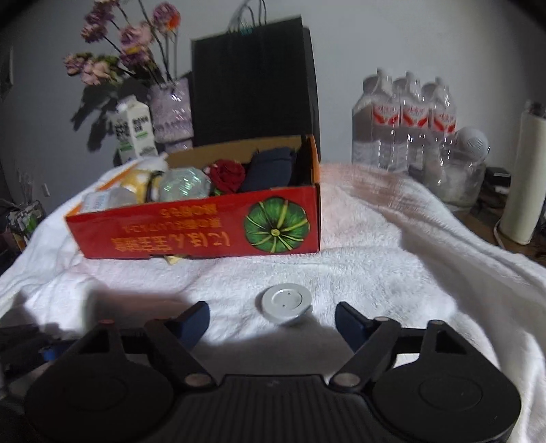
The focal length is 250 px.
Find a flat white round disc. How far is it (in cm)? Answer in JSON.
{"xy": [286, 302], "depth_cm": 18.7}
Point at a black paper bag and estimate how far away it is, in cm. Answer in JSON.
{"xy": [253, 85], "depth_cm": 40.6}
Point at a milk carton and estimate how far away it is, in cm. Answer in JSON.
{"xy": [135, 131], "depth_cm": 47.7}
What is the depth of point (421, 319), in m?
0.157
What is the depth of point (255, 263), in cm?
23.5
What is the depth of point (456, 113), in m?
0.372
